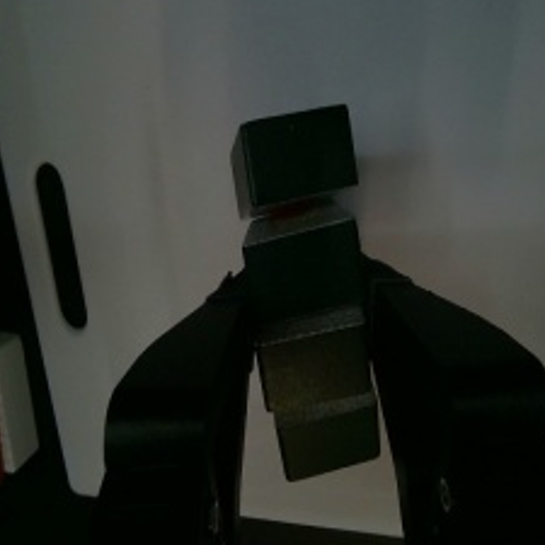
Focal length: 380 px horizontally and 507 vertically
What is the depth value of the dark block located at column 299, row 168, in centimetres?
11.2 centimetres

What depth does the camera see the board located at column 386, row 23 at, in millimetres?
168 millimetres

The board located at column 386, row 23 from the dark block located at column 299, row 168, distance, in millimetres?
89 millimetres

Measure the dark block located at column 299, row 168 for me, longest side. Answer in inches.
1.3 inches

